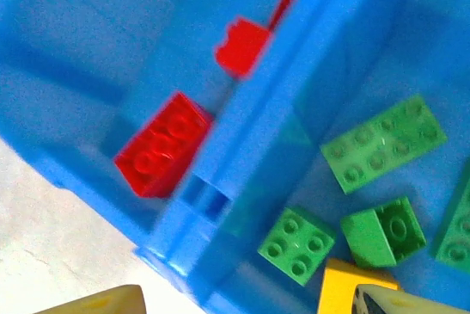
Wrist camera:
### If the image were wrongly displayed as its mirror image, which way would one look from the red lego located at (154, 161) to find the small green studded plastic brick located at (405, 131), left or right?
[A] right [B] left
[B]

### If a divider were set up midway between the red lego located at (154, 161) and the small green studded plastic brick located at (405, 131), which compartment would the red lego located at (154, 161) end up in, from the camera's view: right or left?
[A] right [B] left
[B]

### Suppose the image is mirrored across its vertical midline. Is the blue bin located at (81, 51) then left or right of centre?
[A] right [B] left
[A]

### In a horizontally flipped, selfie-style version of this photo, is the blue bin located at (81, 51) on the left or right?
[A] left [B] right
[B]

